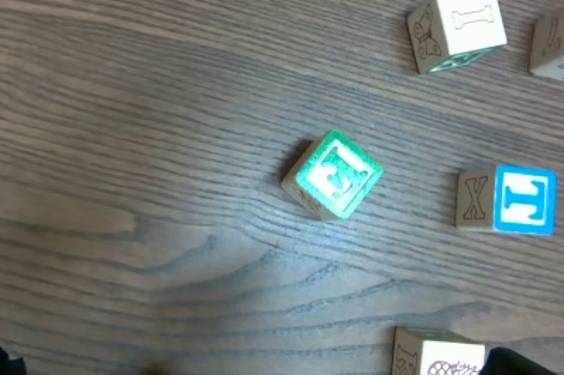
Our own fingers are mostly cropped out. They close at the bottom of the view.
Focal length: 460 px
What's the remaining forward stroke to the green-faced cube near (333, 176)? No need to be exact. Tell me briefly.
Roughly 5 inches.
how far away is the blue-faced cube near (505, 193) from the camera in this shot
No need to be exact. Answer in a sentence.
The depth is 8 inches.
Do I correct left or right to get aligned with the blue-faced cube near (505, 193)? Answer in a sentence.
I'm going with right.
